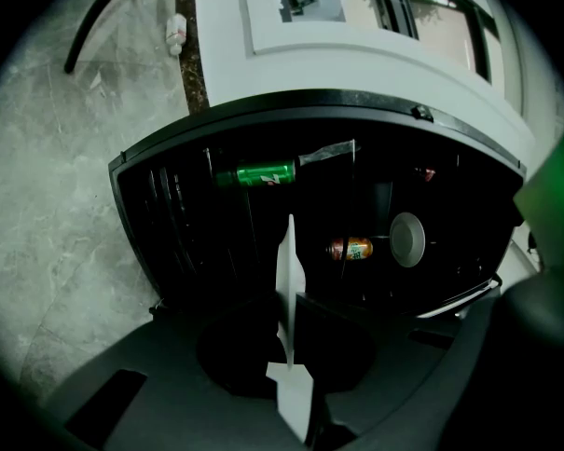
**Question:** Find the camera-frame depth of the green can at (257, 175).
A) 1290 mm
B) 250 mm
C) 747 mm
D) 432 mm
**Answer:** B)

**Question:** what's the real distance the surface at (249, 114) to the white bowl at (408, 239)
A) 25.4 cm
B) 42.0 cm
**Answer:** B)

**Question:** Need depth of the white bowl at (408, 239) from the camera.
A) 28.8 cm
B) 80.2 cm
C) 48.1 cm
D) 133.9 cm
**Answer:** A)

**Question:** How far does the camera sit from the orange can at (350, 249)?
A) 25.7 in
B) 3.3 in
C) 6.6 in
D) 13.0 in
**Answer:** D)

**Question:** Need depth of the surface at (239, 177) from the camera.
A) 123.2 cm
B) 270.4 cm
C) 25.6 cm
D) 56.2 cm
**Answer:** C)

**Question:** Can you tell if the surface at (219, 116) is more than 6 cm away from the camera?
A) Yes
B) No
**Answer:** A)

